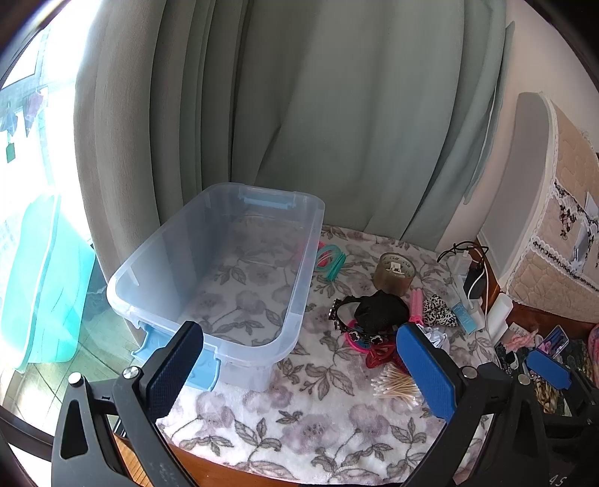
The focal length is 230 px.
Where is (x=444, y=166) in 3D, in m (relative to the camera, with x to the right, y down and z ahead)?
(0.336, -0.208, 0.420)

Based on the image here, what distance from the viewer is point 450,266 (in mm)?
544

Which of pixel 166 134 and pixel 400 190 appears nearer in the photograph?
pixel 166 134

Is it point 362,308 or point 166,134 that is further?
point 362,308

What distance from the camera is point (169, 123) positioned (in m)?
0.232

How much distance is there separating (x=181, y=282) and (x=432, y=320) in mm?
461

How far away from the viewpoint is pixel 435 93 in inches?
12.23

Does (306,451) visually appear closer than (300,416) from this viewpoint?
Yes

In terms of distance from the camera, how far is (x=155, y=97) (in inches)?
7.66

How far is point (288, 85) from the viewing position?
38.4 centimetres

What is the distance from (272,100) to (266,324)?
45.0cm

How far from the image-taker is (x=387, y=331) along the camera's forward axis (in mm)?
342

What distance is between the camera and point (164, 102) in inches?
8.16

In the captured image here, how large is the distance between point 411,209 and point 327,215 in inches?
8.65

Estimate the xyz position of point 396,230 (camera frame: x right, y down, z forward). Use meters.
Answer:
(0.262, -0.071, 0.574)

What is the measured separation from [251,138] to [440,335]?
53.8cm

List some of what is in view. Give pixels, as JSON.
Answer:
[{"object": "clear plastic bin", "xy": [299, 284]}]

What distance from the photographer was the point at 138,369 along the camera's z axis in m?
0.062
